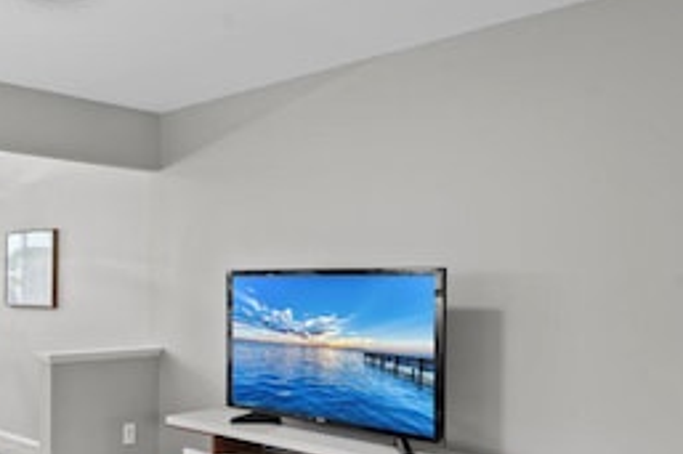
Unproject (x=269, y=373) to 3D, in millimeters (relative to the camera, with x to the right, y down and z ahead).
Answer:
(-356, 703, 3680)

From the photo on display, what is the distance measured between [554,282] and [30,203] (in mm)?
4317

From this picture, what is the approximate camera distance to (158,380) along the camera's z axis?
461 cm

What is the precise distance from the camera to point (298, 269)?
12.6ft

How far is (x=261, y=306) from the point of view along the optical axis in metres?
3.74

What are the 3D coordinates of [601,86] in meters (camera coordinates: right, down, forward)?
(0.94, -0.51, 3.12)

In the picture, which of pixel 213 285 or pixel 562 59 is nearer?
pixel 562 59

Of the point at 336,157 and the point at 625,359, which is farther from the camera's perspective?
the point at 336,157

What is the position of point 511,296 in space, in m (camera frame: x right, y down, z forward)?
(0.66, 0.29, 3.27)

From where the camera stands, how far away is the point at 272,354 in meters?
3.68

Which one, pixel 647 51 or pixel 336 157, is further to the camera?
pixel 336 157

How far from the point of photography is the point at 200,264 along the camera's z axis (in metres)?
4.45

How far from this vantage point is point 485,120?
11.2 ft

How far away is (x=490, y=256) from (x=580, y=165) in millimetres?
493

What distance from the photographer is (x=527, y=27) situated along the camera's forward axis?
3.31 m

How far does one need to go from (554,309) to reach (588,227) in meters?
0.34

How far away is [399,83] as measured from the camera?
3673 millimetres

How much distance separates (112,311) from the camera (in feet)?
16.7

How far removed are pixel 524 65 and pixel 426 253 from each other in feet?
2.84

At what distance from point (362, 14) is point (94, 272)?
9.82ft

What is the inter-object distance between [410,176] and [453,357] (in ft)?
2.70
